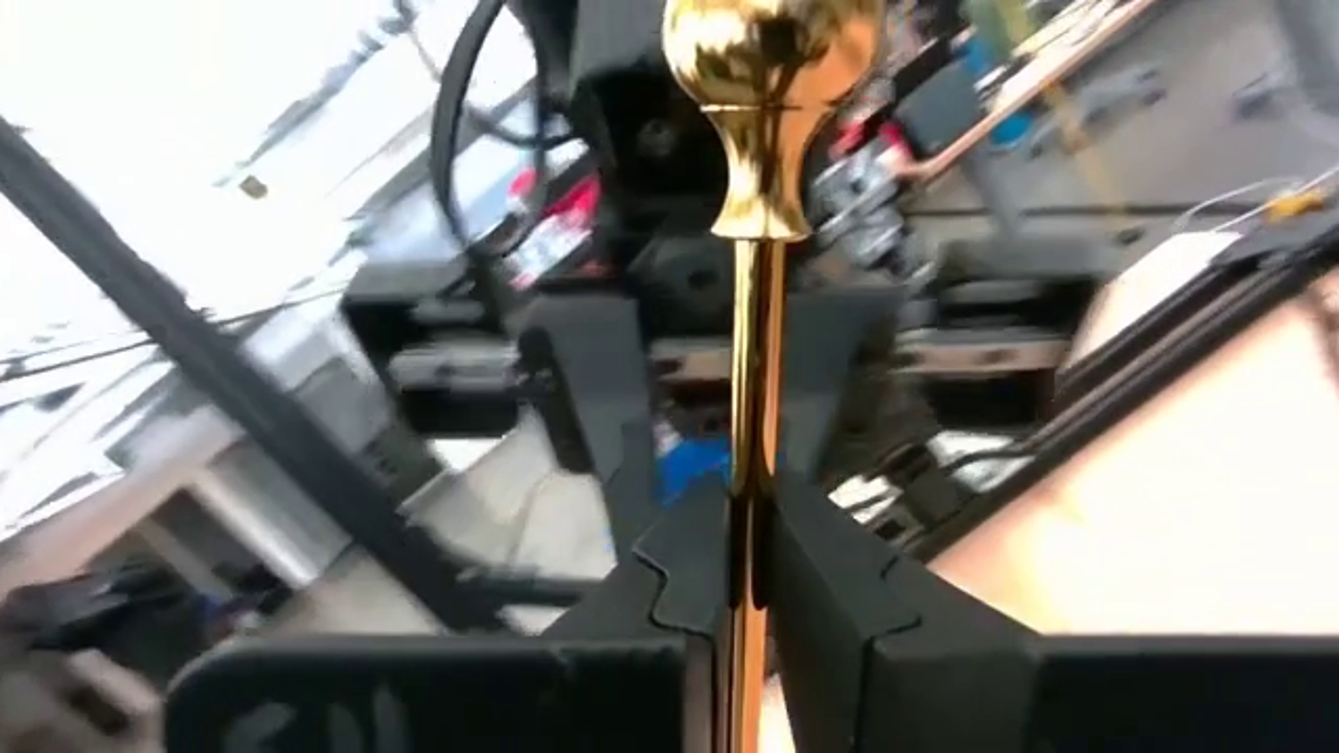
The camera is 38.6 centimetres above the tabletop.
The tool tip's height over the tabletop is 33.8 centimetres.
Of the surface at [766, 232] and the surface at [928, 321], the surface at [928, 321] is lower.
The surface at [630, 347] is 35.8 centimetres above the tabletop.
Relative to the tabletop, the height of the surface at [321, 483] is 36.1 centimetres.
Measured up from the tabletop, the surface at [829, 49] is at 38.4 centimetres.
